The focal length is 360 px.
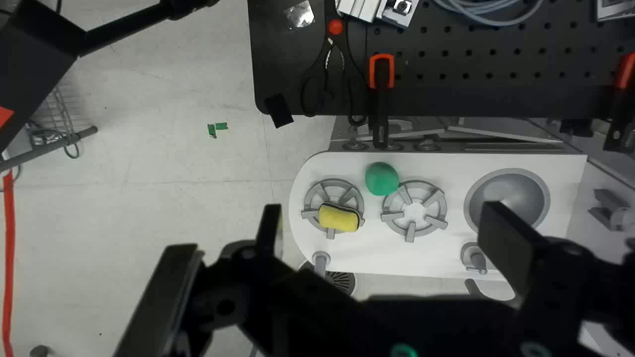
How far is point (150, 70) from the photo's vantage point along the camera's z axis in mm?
1263

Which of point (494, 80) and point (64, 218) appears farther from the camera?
point (64, 218)

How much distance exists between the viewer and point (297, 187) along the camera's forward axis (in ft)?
2.75

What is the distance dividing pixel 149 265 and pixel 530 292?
1.77m

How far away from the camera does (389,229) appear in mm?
842

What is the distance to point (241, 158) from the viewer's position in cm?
136.3

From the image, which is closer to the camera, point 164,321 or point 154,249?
point 164,321

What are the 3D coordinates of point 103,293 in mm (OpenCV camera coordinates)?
(-1014, 538, 1722)

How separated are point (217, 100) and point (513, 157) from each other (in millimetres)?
954

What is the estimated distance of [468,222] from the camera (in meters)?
0.80

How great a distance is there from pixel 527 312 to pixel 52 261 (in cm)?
207.3

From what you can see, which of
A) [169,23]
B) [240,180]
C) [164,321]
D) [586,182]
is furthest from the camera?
[240,180]

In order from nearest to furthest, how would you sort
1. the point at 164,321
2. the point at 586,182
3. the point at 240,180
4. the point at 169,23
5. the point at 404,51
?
the point at 164,321 → the point at 404,51 → the point at 586,182 → the point at 169,23 → the point at 240,180

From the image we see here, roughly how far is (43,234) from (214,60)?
1164 mm

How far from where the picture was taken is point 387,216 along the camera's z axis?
0.82 m

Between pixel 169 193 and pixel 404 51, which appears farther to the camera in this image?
pixel 169 193

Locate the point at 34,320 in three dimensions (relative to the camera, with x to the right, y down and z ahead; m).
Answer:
(-1.439, 0.715, 1.847)

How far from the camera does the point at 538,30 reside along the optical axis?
403 millimetres

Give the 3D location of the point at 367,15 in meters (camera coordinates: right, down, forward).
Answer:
(0.051, -0.174, 0.384)

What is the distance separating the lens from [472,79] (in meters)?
0.43

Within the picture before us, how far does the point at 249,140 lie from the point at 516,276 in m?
1.25

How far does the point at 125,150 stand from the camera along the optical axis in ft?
4.61

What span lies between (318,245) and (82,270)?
1369 millimetres
